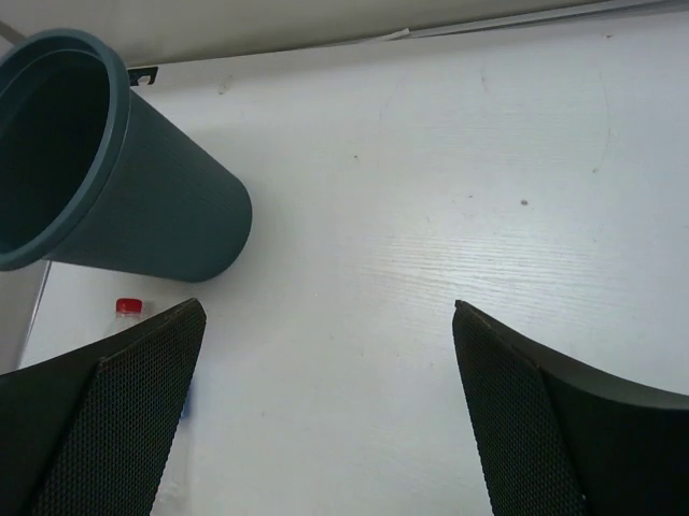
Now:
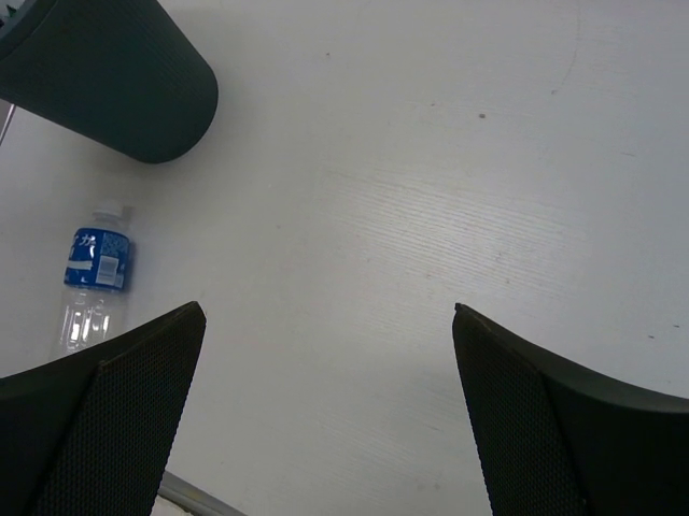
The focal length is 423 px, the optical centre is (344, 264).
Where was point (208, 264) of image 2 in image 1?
[264, 382]
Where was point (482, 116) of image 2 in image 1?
[525, 203]
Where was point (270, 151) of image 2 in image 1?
[312, 259]
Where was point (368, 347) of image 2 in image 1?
[446, 460]
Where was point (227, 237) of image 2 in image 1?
[280, 351]
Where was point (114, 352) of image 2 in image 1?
on the gripper
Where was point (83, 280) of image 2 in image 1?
hidden
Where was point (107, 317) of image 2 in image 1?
hidden
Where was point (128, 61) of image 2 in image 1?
[172, 206]
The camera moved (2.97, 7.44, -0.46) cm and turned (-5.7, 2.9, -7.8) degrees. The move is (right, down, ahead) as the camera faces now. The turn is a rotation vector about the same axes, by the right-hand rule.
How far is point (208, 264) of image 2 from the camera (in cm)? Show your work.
In image 1: (264, 382)
Lens distortion: small
With the camera's turn undone = (264, 382) rotated by (5.7, -2.9, 7.8) degrees = (231, 326)
Shift in y = 326 - 264 = 62 px
Pixels from centre = 326 - 264 = 62 px
Depth = (focal length · move down - pixels from centre · move ahead) / shift = (423 · 7.44 - 62 · (-0.46)) / 62 = (3147.12 - (-28.52)) / 62 = 3175.64 / 62 = 51.2 cm
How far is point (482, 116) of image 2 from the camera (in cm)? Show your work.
In image 1: (525, 203)
Lens distortion: small
With the camera's turn undone = (525, 203) rotated by (5.7, -2.9, 7.8) degrees = (512, 185)
Shift in y = 185 - 116 = 69 px
Pixels from centre = 185 - 264 = -79 px
Depth = (focal length · move down - pixels from centre · move ahead) / shift = (423 · 7.44 - (-79) · (-0.46)) / 69 = (3147.12 - 36.34) / 69 = 3110.78 / 69 = 45.1 cm
